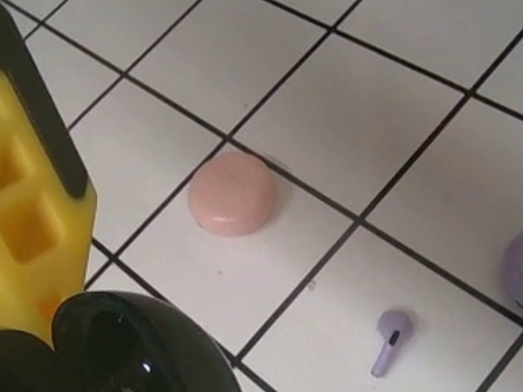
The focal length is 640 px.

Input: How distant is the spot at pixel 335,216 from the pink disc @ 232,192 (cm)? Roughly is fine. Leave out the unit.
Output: 6
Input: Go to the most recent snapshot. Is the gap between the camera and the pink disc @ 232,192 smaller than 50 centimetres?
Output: Yes.
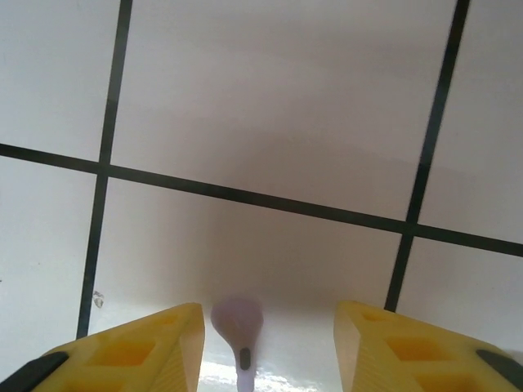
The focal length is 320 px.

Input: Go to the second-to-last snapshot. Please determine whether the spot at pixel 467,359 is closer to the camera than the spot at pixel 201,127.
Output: Yes.
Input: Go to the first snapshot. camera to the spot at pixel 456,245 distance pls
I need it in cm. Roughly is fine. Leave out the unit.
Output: 33
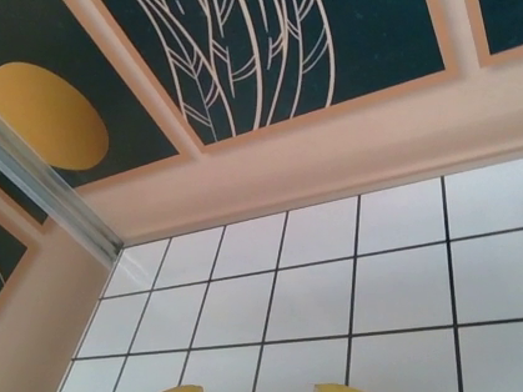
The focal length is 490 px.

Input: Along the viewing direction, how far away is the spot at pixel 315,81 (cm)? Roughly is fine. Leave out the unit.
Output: 57
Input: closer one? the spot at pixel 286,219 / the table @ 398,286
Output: table @ 398,286
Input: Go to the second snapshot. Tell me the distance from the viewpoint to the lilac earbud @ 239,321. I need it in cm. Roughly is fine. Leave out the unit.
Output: 11
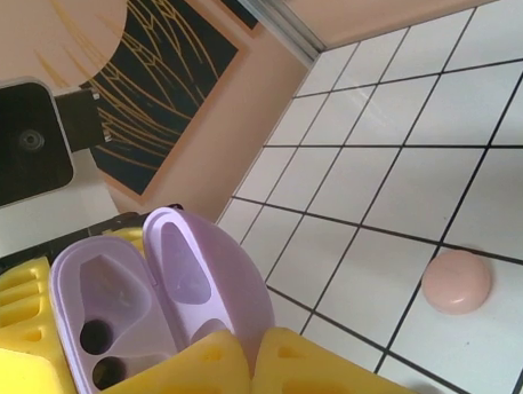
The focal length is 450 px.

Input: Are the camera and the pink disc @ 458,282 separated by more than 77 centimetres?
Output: No.
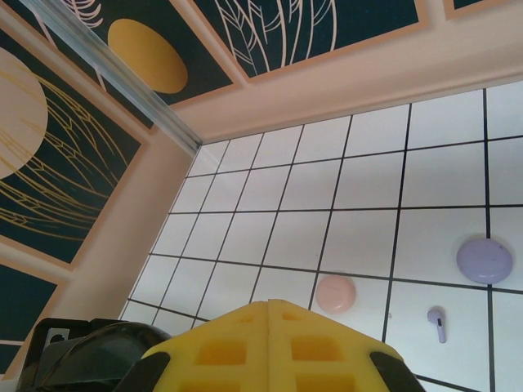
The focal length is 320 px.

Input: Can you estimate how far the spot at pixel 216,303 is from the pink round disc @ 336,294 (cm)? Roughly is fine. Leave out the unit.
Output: 21
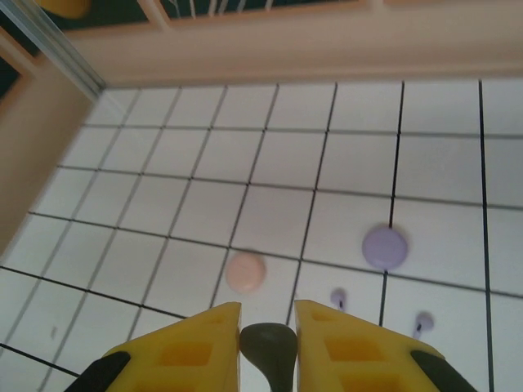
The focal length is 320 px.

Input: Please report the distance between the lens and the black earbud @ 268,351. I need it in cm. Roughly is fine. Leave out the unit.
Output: 9
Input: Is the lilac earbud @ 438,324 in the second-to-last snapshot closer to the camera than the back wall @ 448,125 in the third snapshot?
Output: Yes.
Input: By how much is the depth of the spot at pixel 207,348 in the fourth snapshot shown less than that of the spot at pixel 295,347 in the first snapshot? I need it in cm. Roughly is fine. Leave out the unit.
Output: 24
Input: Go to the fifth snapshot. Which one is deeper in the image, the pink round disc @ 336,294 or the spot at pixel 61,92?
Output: spot at pixel 61,92
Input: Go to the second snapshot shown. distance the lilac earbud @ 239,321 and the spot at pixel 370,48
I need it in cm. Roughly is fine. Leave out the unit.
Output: 10
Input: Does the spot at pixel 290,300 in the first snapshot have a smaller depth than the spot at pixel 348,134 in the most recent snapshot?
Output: Yes.
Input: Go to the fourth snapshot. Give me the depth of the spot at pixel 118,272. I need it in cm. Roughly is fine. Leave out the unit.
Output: 10
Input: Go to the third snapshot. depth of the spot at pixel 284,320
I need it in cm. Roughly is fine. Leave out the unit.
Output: 54
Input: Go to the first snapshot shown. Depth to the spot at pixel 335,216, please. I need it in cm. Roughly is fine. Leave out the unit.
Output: 35
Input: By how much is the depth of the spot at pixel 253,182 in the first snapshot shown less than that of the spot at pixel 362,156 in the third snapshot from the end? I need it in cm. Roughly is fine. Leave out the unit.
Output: 18
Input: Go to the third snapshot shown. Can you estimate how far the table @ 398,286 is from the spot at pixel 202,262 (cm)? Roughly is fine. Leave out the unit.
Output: 28
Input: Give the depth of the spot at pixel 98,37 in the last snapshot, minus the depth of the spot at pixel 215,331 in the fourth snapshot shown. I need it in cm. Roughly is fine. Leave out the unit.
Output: 53
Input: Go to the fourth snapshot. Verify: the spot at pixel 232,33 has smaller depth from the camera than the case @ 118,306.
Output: No.
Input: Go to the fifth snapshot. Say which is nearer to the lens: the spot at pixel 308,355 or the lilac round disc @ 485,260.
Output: spot at pixel 308,355
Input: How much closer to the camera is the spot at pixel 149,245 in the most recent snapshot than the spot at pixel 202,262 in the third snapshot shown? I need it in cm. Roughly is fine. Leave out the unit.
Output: 20
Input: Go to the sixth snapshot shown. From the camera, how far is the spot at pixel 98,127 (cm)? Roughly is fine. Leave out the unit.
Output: 64
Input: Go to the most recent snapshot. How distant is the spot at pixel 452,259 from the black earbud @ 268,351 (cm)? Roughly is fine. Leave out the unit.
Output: 34
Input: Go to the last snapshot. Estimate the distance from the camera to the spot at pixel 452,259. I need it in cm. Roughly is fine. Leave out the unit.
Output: 35
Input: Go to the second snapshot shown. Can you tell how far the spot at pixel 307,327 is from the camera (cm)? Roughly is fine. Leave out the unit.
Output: 11
